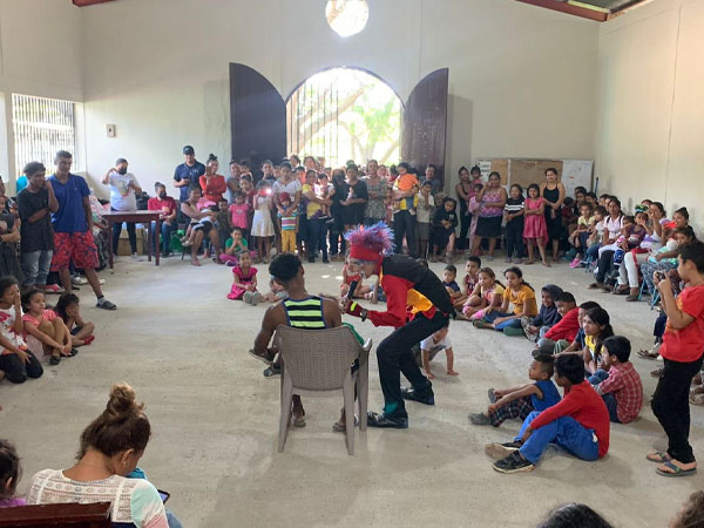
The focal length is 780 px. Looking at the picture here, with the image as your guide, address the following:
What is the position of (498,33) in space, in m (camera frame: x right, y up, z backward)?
(2.22, 3.51, -11.72)

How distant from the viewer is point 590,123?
39.3 ft

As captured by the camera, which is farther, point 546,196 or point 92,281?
point 546,196

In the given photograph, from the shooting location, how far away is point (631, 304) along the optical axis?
7873 mm

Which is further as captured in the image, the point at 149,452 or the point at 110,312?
the point at 110,312

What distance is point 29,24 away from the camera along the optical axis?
10200mm

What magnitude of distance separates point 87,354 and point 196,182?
5.40 metres

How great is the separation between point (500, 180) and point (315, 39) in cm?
353

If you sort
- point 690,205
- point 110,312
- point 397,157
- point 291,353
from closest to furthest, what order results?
point 291,353 < point 110,312 < point 690,205 < point 397,157

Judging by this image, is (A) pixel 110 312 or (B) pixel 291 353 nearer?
(B) pixel 291 353

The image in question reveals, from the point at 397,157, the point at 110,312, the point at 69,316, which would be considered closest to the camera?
the point at 69,316

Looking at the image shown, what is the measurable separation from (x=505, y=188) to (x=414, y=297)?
710 centimetres

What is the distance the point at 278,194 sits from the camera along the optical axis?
34.1 feet

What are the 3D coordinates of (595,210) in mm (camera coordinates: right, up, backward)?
(3153, 691, -9921)

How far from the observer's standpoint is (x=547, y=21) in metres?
11.7

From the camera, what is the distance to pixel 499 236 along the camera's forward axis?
10.9 meters

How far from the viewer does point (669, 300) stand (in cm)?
358

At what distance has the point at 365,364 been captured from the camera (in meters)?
4.11

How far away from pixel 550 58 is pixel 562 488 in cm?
937

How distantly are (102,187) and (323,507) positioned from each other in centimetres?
951

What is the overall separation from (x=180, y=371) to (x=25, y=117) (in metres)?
6.40

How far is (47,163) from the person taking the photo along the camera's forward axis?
444 inches

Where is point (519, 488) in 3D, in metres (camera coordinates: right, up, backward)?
(0.80, -1.08, -3.68)
